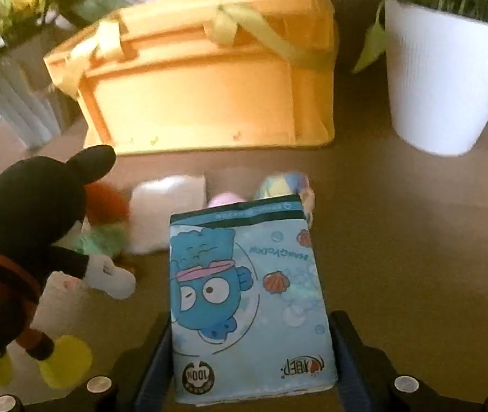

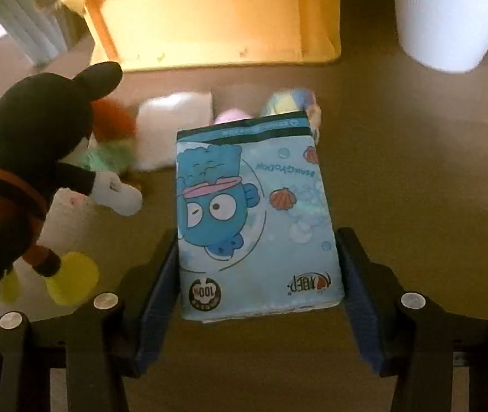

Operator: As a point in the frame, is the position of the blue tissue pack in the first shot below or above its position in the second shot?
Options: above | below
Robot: below
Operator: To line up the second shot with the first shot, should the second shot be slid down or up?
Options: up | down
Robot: down
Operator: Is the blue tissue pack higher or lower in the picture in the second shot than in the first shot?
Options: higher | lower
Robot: higher
